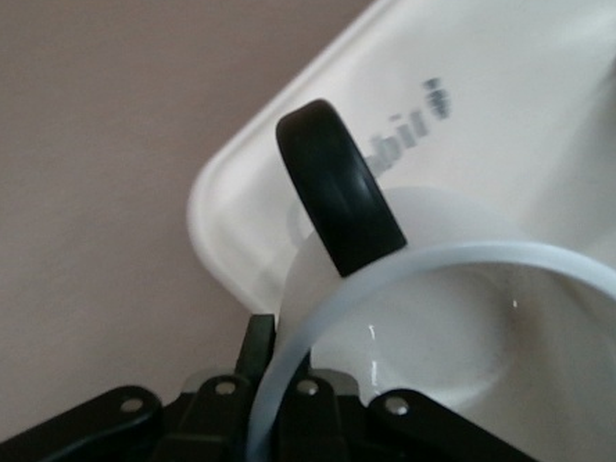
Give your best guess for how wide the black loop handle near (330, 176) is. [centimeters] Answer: 1.5
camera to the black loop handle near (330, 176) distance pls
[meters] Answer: 0.108
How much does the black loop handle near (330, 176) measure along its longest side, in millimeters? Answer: 35
